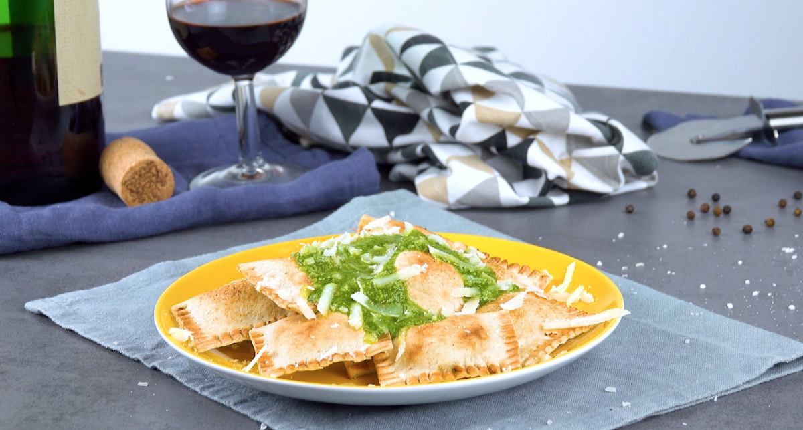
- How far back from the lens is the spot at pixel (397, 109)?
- 0.959 m
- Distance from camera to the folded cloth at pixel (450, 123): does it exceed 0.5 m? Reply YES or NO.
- YES
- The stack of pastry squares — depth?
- 0.567 m
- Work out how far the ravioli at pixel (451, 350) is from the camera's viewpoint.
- 0.562 m
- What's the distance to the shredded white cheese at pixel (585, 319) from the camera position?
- 0.594 m
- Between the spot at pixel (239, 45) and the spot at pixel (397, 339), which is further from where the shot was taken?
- The spot at pixel (239, 45)
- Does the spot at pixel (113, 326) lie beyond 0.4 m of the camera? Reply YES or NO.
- YES
